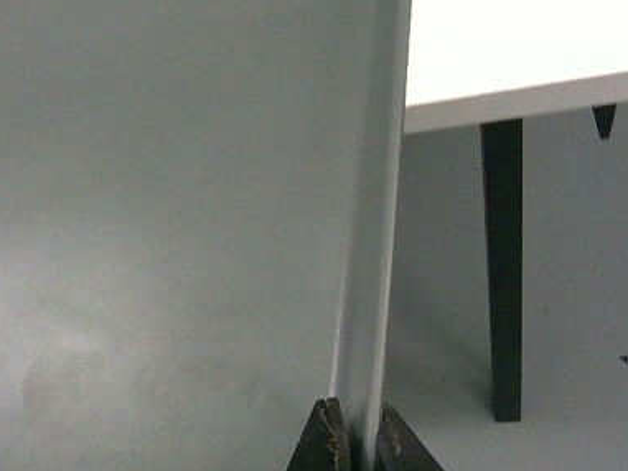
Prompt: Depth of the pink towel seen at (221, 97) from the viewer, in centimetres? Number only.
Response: No pink towel visible

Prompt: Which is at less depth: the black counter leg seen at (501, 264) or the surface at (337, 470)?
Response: surface at (337, 470)

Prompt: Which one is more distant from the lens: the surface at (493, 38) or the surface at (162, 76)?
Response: surface at (493, 38)

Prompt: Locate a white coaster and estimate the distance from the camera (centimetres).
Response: Not visible

